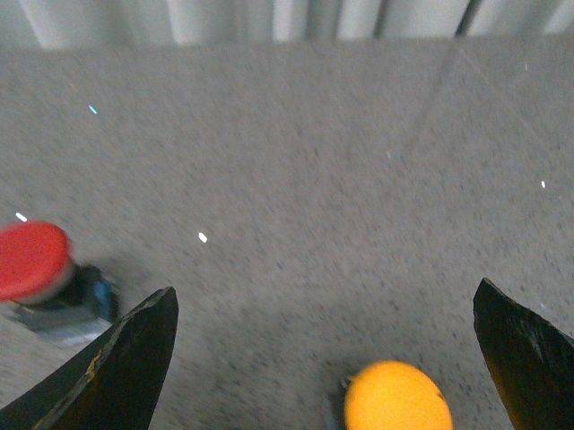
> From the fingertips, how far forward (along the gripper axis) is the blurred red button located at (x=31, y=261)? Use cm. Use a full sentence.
Measured along the approach axis, the fingertips are short of the blurred red button located at (x=31, y=261) by 4.1 cm.
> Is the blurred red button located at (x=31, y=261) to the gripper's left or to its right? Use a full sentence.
Compared with the jaws, the blurred red button located at (x=31, y=261) is off to the left.
